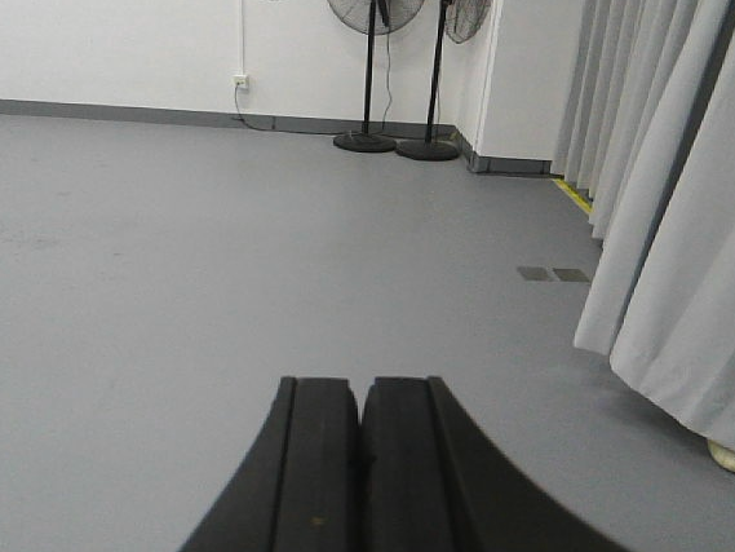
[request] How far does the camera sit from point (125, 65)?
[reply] About 388 cm
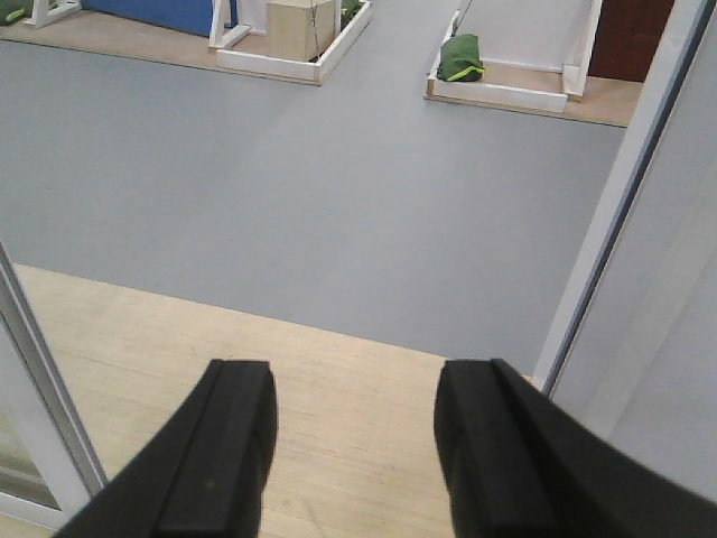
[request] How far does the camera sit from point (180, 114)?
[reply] About 227 cm
